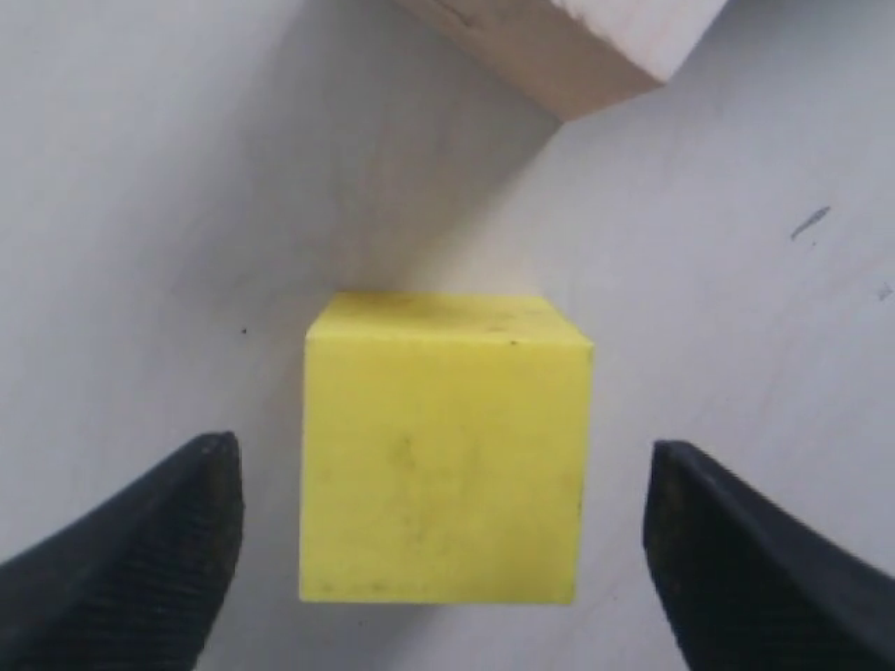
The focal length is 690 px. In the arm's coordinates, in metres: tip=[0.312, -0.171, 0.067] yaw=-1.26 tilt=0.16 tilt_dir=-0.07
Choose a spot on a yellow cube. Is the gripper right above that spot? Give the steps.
Yellow cube: at (445, 401)
Where the gripper would land: (447, 443)
Error right in the image ≈ -0.001 m
Error up in the image ≈ 0.009 m
Image right, in the arm's axes = (cos(yaw), sin(yaw)) = (cos(-1.26), sin(-1.26)) = (0.306, -0.952)
Image up, in the arm's axes = (-sin(yaw), cos(yaw)) = (0.952, 0.306)
Move = error right · image right + error up · image up = -0.001 · (0.306, -0.952) + 0.009 · (0.952, 0.306) = (0.008, 0.004) m
Goal = tip + move = (0.312, -0.171) + (0.008, 0.004) = (0.320, -0.167) m
Distance to move = √(0.008² + 0.004²) = 0.009 m
Lined up (within 0.02 m)? 0.009 < 0.02, so yes
